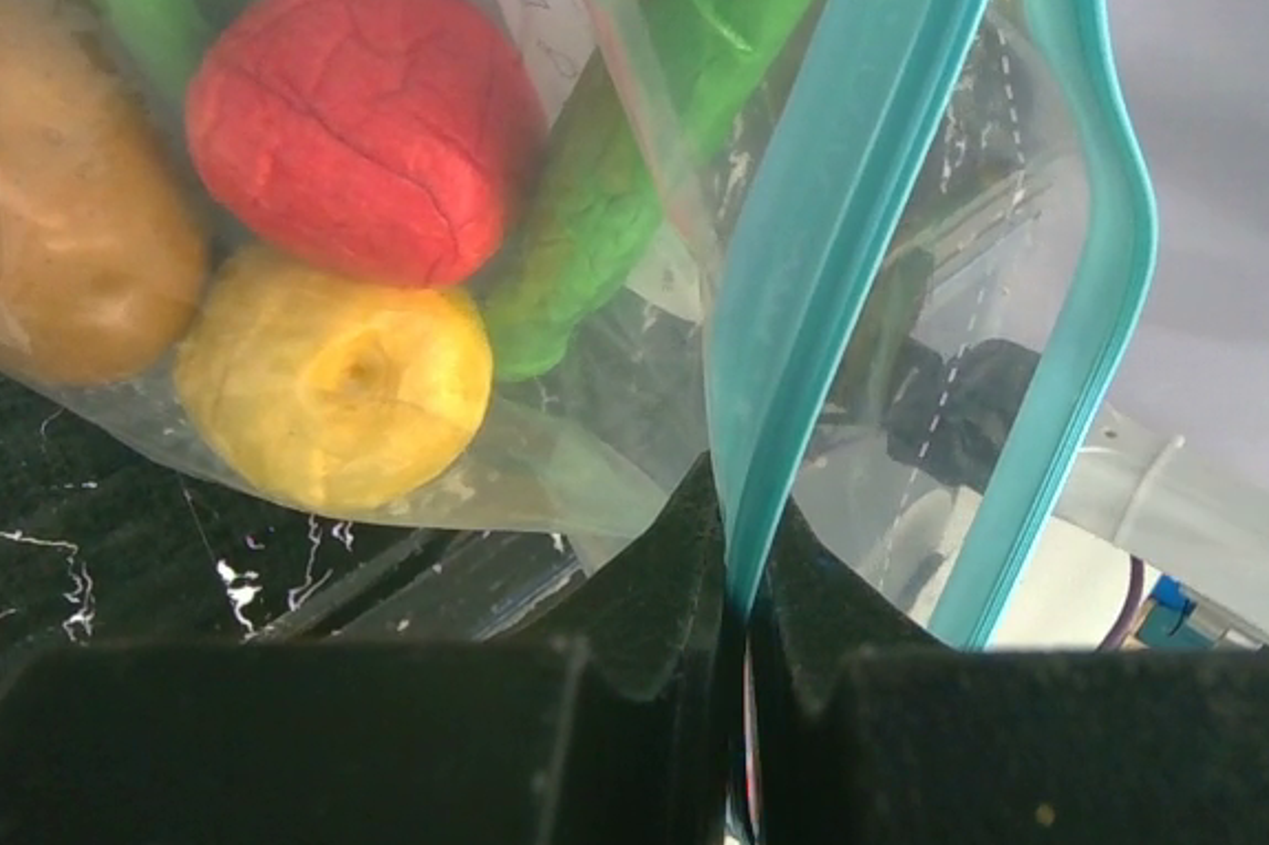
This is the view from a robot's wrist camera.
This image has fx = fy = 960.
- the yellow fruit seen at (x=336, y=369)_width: 0.069 meters
